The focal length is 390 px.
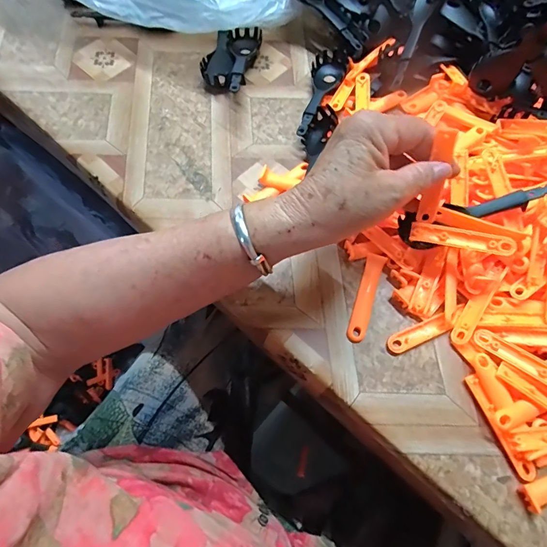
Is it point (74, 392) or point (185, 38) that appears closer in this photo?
point (185, 38)

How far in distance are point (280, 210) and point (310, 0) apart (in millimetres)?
305

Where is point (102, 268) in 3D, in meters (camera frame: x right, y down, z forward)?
(-0.113, -0.003, 0.255)

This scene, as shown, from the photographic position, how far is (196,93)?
424 millimetres

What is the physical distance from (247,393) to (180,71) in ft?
1.275

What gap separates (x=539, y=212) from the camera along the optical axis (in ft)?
1.027

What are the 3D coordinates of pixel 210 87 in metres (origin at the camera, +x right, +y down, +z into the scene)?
(-0.069, -0.203, 0.422)

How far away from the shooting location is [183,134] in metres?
0.403

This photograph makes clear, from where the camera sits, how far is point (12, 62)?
0.435 meters

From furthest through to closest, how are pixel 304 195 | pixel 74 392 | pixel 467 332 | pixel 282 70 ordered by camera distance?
pixel 74 392, pixel 282 70, pixel 467 332, pixel 304 195

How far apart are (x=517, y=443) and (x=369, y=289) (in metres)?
0.152

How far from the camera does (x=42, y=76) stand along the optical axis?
42.7 centimetres

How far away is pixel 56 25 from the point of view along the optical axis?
45.9 centimetres

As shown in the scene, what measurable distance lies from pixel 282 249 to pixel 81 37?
1.313 feet

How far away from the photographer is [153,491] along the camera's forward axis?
26.2 cm

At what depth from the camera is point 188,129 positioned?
40.5cm

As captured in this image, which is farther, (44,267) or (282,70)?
(282,70)

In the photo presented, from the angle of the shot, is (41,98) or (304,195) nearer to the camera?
(304,195)

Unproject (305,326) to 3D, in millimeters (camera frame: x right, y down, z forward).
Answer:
(26, 44, 323)

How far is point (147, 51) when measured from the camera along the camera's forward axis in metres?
0.448

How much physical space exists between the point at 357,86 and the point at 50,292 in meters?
0.354

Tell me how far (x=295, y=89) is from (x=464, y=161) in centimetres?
20.3

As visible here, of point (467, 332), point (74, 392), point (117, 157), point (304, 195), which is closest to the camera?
point (304, 195)
